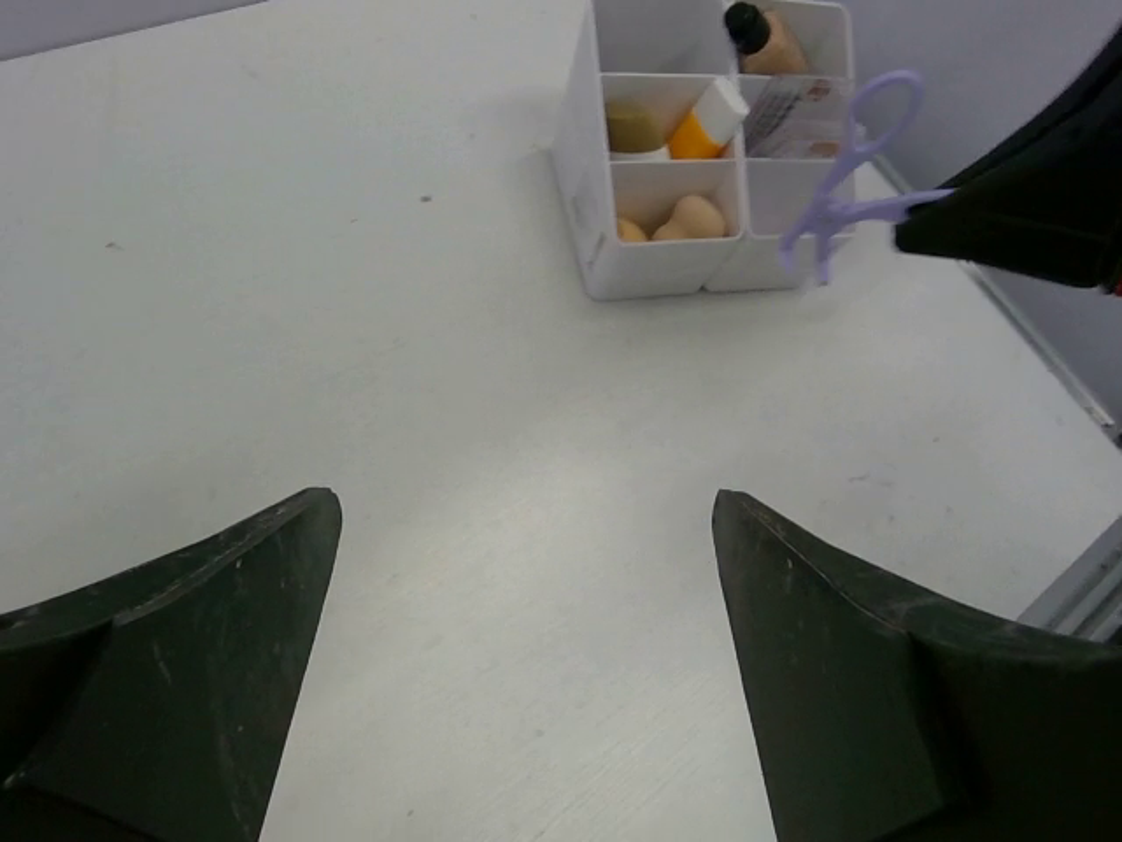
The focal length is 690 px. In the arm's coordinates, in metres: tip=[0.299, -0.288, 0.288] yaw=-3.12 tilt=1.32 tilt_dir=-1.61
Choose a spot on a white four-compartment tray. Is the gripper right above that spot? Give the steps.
White four-compartment tray: at (656, 53)
Where the gripper would land: (426, 649)
Gap right in the image ≈ 0.119 m
Gap up in the image ≈ 0.392 m
Image right, in the arm's axes = (cos(yaw), sin(yaw)) = (cos(-3.12), sin(-3.12)) = (-1.000, -0.022)
Image up, in the arm's axes = (-sin(yaw), cos(yaw)) = (0.022, -1.000)
Move = gap right × image right + gap up × image up = 0.119 × (-1.000, -0.022) + 0.392 × (0.022, -1.000) = (-0.110, -0.395) m
Goal = tip + move = (0.299, -0.288) + (-0.110, -0.395) = (0.189, -0.683) m
Length of the move = √((-0.110)² + (-0.395)²) = 0.410 m
Lined up (within 0.02 m)? 0.410 ≥ 0.02, so no
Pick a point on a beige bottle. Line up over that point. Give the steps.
Beige bottle: at (768, 48)
Where the gripper would land: (426, 649)
Gap right in the image ≈ 0.177 m
Gap up in the image ≈ 0.358 m
Image right, in the arm's axes = (cos(yaw), sin(yaw)) = (cos(-3.12), sin(-3.12)) = (-1.000, -0.022)
Image up, in the arm's axes = (-sin(yaw), cos(yaw)) = (0.022, -1.000)
Move = gap right × image right + gap up × image up = 0.177 × (-1.000, -0.022) + 0.358 × (0.022, -1.000) = (-0.169, -0.362) m
Goal = tip + move = (0.299, -0.288) + (-0.169, -0.362) = (0.130, -0.650) m
Length of the move = √((-0.169)² + (-0.362)²) = 0.400 m
Already lined up (within 0.02 m)? 0.400 ≥ 0.02, so no
